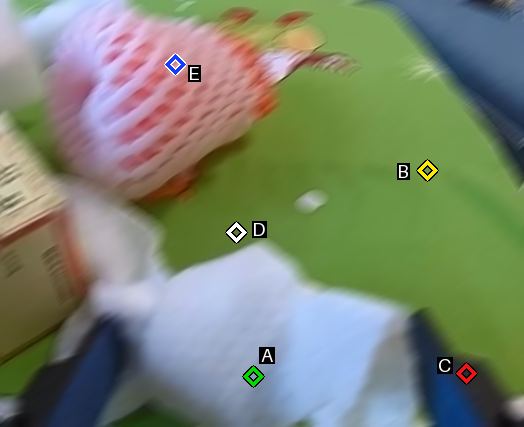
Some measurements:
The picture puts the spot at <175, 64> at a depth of 15 centimeters.
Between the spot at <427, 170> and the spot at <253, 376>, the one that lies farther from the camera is the spot at <427, 170>.
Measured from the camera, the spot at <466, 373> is 8 centimeters away.
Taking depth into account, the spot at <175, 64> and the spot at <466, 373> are 13 centimeters apart.
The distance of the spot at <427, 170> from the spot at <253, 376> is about 16 centimeters.
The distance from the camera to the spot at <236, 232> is 18 centimeters.
